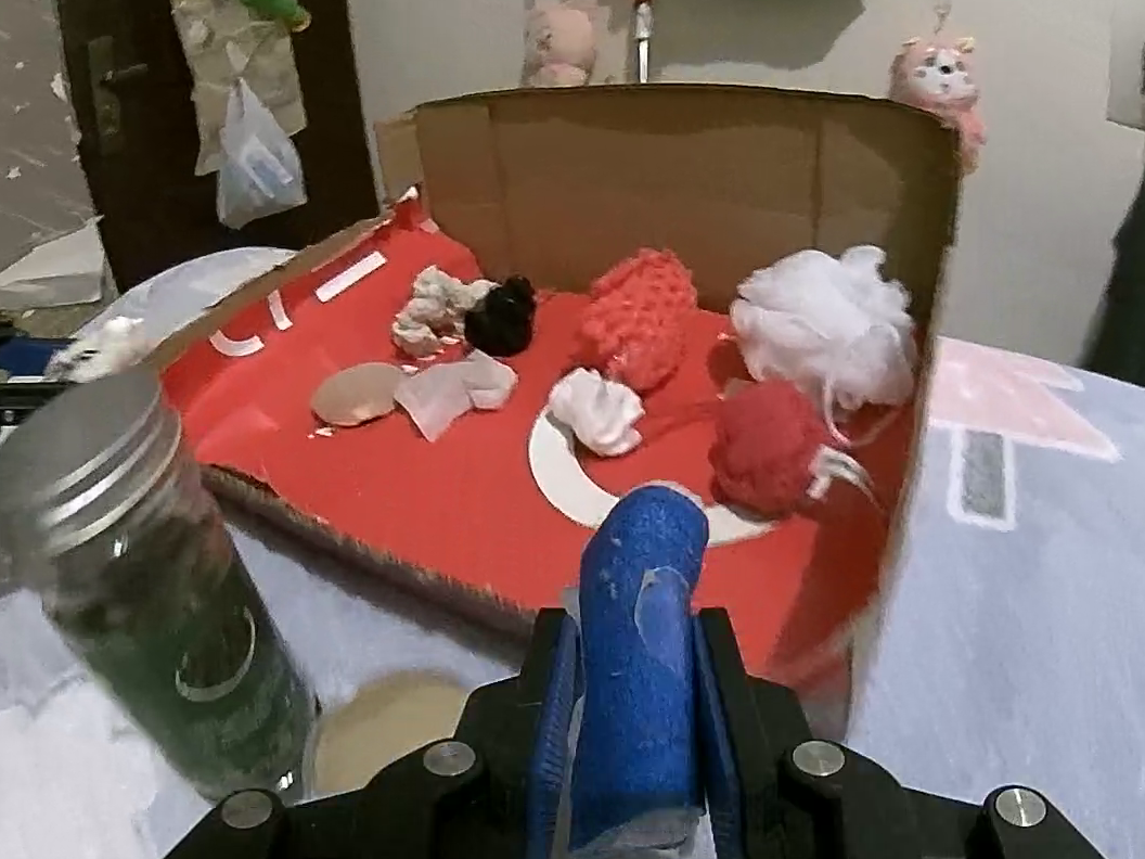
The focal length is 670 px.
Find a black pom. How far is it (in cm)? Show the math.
Location: (503, 316)
Edges: (463, 318), (535, 318)
Size in pixels = 535 − 463 = 72 px
Physical size ≈ 4.0 cm
Distance = focal length × physical size / size in pixels = 670 × 4.0 / 72 = 37.2 cm
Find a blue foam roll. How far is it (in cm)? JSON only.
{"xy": [639, 636], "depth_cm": 10.6}
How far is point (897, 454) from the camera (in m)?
0.26
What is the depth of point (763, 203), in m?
0.34
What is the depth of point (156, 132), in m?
1.01
